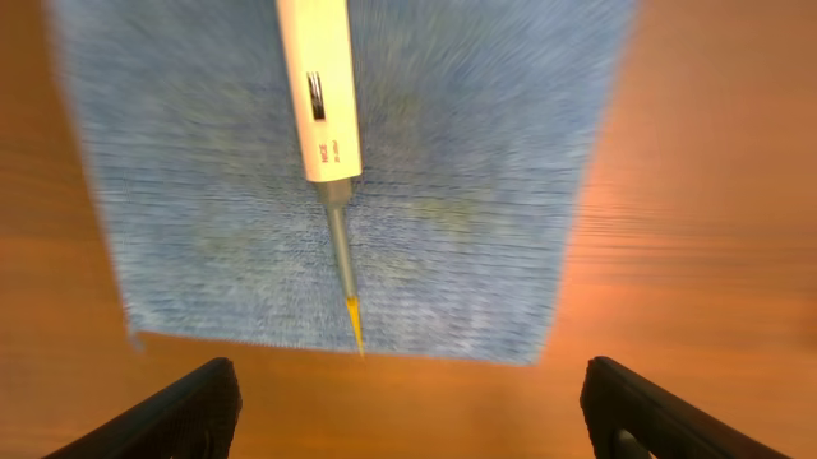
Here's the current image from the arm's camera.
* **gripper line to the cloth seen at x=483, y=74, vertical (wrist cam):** up by 5.0cm
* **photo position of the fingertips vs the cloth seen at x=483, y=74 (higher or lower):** lower
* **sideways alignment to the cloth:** right by 3.4cm
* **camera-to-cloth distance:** 22.6cm
